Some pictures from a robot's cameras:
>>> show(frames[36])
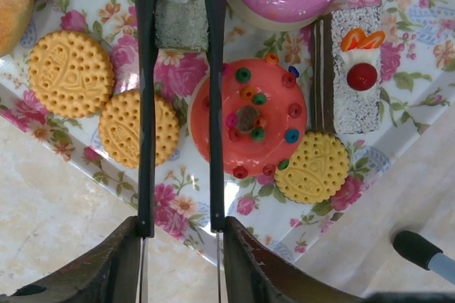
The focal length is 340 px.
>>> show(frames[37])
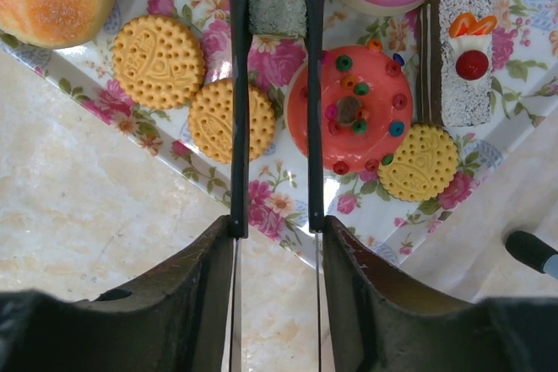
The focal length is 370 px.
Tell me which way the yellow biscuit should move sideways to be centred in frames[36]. right
